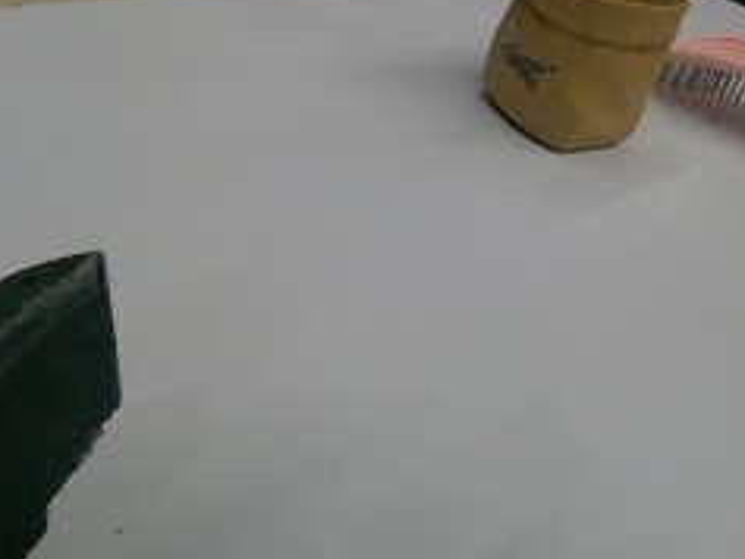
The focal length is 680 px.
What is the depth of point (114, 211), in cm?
24.4
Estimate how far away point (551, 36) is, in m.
0.31
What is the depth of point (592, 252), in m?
0.28
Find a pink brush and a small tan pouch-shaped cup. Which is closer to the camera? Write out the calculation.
Pink brush: pixel (721, 70), depth: about 41.0 cm
Small tan pouch-shaped cup: pixel (589, 29), depth: about 29.9 cm
Comparison: 29.9 < 41.0
Closer to the camera: small tan pouch-shaped cup
